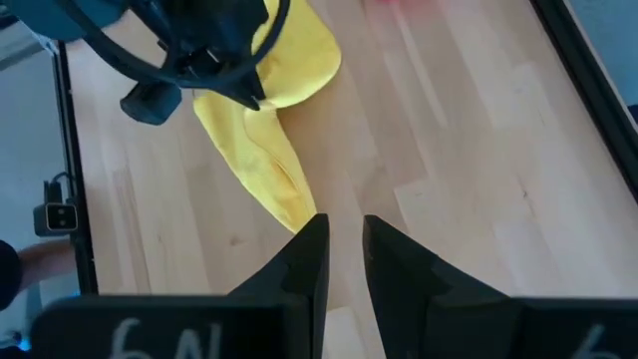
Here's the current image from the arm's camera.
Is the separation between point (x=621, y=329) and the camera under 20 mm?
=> No.
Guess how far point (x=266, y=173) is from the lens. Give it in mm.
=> Approx. 402 mm.
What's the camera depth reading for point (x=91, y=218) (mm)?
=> Approx. 524 mm.
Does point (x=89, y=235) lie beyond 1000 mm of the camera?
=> No.
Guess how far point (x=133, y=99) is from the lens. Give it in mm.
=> Approx. 255 mm.
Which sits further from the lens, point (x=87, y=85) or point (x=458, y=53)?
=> Point (x=87, y=85).
